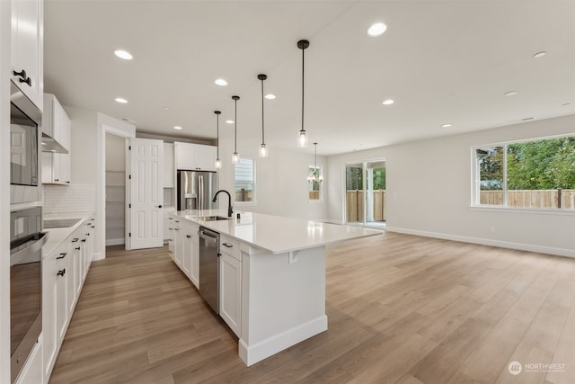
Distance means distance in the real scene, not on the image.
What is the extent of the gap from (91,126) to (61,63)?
176 cm

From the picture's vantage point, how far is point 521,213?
495 cm

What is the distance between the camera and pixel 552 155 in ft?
15.4

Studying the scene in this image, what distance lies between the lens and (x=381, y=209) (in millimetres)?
8180

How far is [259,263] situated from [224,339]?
819 mm

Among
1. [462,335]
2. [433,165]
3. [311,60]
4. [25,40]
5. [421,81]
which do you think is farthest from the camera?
[433,165]

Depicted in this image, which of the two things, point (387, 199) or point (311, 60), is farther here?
point (387, 199)

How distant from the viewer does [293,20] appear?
1985 millimetres

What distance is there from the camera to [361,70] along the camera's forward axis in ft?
9.22

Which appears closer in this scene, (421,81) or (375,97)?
(421,81)

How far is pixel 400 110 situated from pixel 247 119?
283 centimetres

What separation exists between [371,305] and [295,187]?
614cm

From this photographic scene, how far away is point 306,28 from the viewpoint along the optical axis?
6.83 feet

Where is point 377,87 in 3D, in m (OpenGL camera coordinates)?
(1.25, 1.44, -3.28)

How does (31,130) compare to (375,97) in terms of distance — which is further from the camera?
(375,97)

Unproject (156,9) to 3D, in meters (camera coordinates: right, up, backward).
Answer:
(-1.03, 1.44, -1.88)

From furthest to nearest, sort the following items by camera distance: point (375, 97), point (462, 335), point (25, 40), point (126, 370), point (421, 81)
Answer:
1. point (375, 97)
2. point (421, 81)
3. point (462, 335)
4. point (126, 370)
5. point (25, 40)

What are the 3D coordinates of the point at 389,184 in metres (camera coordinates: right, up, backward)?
(3.16, 0.22, -7.34)

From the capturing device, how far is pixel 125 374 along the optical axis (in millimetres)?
1617

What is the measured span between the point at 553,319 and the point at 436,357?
1.56 metres

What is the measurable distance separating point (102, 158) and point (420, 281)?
5.58m

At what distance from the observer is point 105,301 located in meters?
2.64

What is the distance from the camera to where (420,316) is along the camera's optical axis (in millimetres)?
2383
